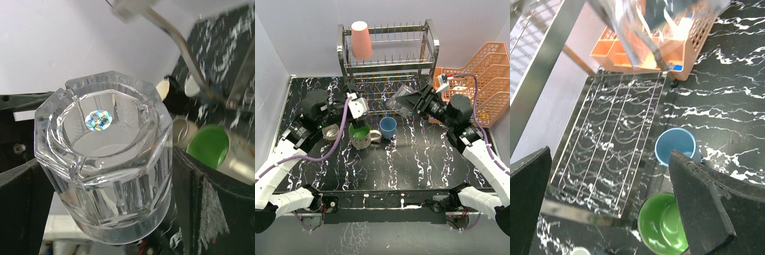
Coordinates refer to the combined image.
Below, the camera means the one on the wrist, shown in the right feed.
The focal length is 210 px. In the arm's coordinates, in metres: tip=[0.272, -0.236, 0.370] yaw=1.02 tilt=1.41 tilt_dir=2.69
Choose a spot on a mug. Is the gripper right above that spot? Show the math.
Mug: at (662, 223)
Going straight down, the gripper lands at: (703, 214)
Gap right in the image ≈ -0.084 m
Gap up in the image ≈ -0.014 m
Image right, in the arm's axes = (cos(yaw), sin(yaw)) = (cos(1.02), sin(1.02)) = (0.523, 0.852)
Image up, in the arm's axes = (-sin(yaw), cos(yaw)) = (-0.852, 0.523)
Move = gap right × image right + gap up × image up = -0.084 × (0.523, 0.852) + (-0.014) × (-0.852, 0.523) = (-0.032, -0.079) m
Goal = tip + move = (0.272, -0.236) + (-0.032, -0.079) = (0.240, -0.315) m
Length of the move = √((-0.032)² + (-0.079)²) = 0.085 m
Lined up (within 0.02 m)? 0.085 ≥ 0.02, so no
